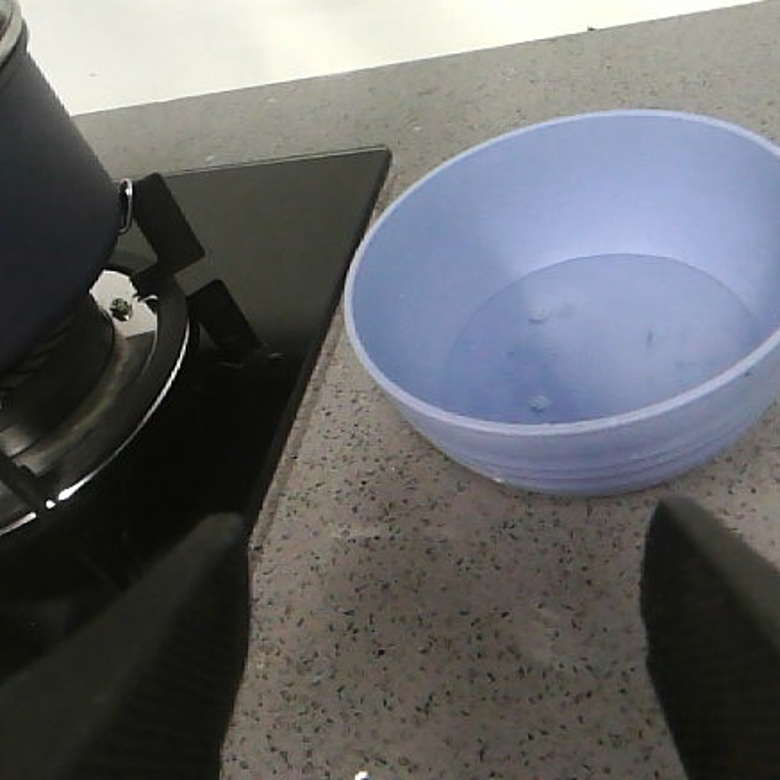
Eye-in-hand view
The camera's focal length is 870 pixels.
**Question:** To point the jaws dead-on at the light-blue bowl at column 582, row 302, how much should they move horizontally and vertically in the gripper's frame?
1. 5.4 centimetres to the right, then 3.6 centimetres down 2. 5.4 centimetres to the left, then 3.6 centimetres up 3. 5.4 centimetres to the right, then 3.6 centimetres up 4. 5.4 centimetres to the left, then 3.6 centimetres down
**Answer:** 1

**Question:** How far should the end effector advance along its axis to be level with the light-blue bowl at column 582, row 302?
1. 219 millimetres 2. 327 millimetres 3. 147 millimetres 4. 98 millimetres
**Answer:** 1

